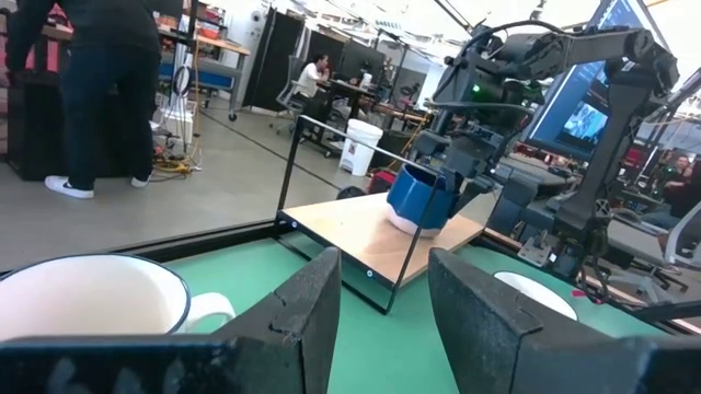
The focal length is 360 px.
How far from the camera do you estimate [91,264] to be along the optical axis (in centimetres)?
18.3

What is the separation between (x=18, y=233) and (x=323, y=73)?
3.223m

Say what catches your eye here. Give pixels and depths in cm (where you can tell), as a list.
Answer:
- person (104, 89)
- dark blue coffee mug (420, 197): 54.1 cm

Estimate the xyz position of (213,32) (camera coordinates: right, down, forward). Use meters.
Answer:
(-1.324, -1.585, 3.318)

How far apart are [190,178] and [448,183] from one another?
234.5 centimetres

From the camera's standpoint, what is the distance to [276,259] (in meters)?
0.454

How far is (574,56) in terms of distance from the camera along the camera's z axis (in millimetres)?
468

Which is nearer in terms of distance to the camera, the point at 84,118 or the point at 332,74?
the point at 84,118

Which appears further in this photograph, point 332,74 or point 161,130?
point 332,74

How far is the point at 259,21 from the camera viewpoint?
3.870 meters

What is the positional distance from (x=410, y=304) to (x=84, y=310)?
0.351m

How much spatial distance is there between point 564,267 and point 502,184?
0.301 metres

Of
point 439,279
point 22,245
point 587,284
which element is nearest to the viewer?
point 439,279

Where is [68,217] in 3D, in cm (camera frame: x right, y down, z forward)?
(-135.4, 8.1, 166.5)

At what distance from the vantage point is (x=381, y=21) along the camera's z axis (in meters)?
4.221

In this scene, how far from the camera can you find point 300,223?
0.468 metres

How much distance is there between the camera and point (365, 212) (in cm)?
57.0

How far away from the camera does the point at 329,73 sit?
4.089 metres
